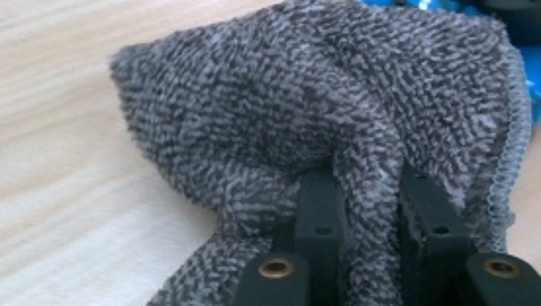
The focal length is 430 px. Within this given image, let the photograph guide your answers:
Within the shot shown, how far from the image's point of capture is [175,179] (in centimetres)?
9.7

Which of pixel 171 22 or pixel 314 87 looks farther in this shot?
pixel 171 22

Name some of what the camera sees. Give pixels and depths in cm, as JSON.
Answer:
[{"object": "grey cloth", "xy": [318, 99], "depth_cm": 8.6}, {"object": "table", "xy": [32, 136], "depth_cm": 13.6}]

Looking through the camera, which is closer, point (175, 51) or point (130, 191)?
point (175, 51)

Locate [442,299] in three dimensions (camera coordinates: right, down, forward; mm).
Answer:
(29, 25, 69)

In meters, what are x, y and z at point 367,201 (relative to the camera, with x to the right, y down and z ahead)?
(0.019, 0.009, 0.082)

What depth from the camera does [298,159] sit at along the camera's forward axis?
3.62 inches

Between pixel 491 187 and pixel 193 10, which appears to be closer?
pixel 491 187

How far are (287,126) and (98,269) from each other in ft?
0.23

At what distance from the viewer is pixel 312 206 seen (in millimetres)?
79

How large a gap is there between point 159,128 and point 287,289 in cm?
4.8

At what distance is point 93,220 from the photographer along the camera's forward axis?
125mm

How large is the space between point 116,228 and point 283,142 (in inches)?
2.42

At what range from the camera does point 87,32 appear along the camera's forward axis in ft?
0.50

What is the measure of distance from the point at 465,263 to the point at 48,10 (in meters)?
0.15

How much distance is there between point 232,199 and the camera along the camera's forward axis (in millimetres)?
91

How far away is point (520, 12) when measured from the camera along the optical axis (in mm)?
107

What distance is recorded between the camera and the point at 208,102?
9.1 cm
